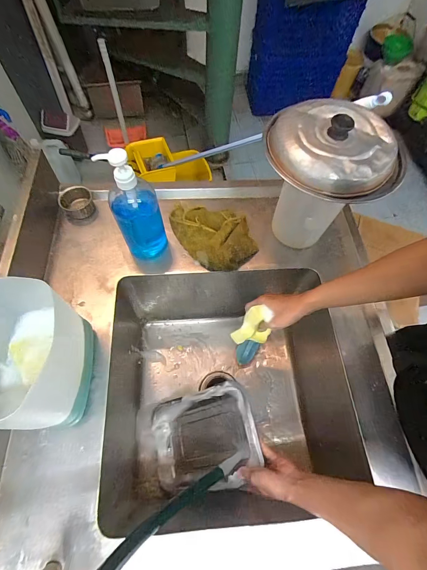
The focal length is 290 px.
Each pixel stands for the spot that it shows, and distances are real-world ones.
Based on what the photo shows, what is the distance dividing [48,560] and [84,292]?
43.7 cm

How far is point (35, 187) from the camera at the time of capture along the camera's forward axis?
64.2 centimetres

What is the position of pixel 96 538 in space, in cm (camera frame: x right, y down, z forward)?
(-17.9, 38.9, 43.8)

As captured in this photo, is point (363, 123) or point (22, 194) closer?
point (363, 123)

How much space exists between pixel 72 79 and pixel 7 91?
41.3 centimetres

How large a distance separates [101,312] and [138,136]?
6.485ft

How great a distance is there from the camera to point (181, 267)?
0.657 metres

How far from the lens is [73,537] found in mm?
438

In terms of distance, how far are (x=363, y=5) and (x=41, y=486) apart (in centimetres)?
281.2

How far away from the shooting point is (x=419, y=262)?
0.436 metres

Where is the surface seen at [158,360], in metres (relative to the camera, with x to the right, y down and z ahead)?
(-0.162, 0.224, 0.847)

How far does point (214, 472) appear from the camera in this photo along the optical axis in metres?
0.563

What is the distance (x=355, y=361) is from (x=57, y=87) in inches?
82.65

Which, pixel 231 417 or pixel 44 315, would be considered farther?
pixel 231 417

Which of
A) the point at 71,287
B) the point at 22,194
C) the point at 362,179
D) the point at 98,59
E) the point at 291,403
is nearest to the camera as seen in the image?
the point at 362,179

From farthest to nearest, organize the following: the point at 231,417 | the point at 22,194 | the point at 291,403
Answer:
the point at 22,194 > the point at 291,403 > the point at 231,417

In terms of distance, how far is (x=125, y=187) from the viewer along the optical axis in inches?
19.50

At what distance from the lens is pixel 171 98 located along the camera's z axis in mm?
1878

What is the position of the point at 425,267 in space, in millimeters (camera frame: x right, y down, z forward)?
(317, -26, 432)

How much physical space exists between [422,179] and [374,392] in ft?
6.587

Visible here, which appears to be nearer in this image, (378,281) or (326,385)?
(378,281)

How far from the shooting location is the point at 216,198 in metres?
0.742

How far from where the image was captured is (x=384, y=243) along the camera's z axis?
1750 millimetres
